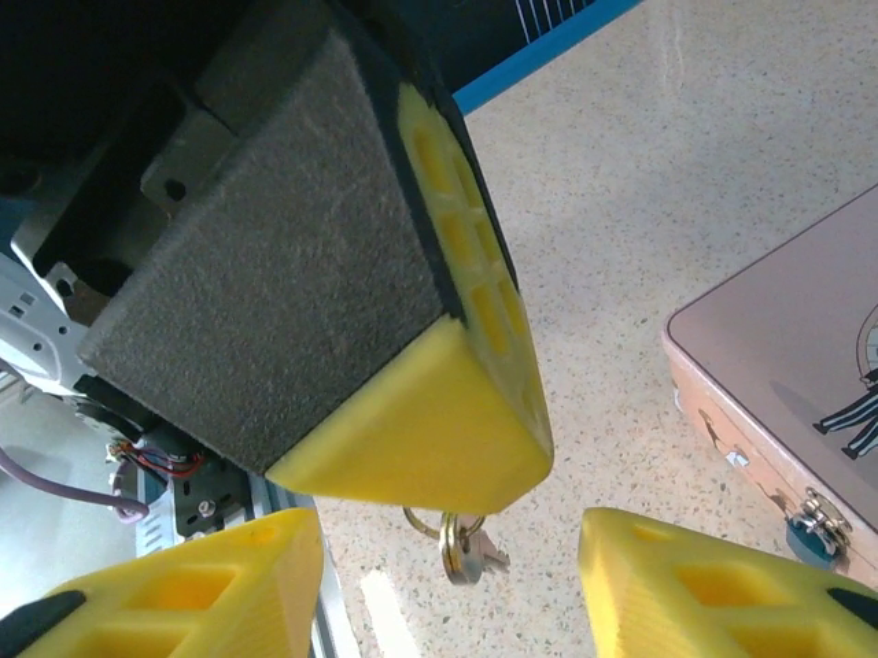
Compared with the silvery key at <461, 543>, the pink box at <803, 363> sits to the right in the photo.
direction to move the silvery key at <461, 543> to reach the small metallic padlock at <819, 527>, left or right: right
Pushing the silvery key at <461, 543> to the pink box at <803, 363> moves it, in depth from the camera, farther
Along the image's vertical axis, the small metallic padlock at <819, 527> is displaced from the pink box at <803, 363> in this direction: down.
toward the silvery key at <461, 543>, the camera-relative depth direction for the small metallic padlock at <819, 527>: closer
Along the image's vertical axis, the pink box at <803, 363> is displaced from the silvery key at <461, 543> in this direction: up.
